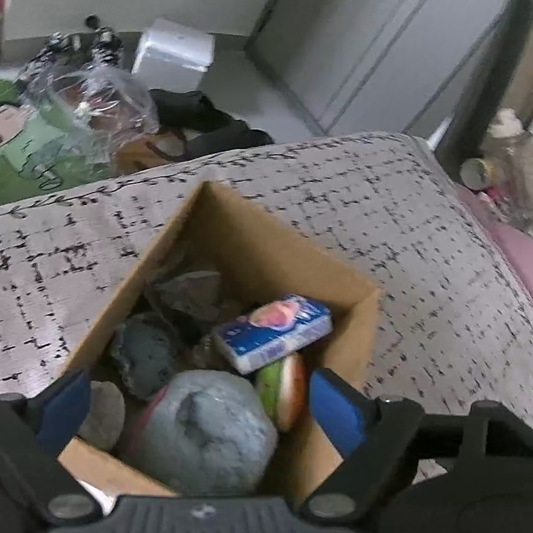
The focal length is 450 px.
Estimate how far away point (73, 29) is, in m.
1.12
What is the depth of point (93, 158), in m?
0.97
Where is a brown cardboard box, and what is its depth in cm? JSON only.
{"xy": [352, 313], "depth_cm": 31.4}
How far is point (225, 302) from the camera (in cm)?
35.4
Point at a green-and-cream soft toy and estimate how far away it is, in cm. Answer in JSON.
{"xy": [283, 388], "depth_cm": 27.8}
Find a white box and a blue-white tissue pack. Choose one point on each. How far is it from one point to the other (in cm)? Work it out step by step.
White box: at (175, 50), depth: about 112.5 cm
Blue-white tissue pack: at (271, 331), depth: about 28.7 cm
Offset in the image plane: about 65.7 cm
Depth offset = 112.5 - 28.7 = 83.8 cm
Total distance = sqrt(offset in the image plane^2 + depth offset^2) = sqrt(65.7^2 + 83.8^2) = 106.5 cm
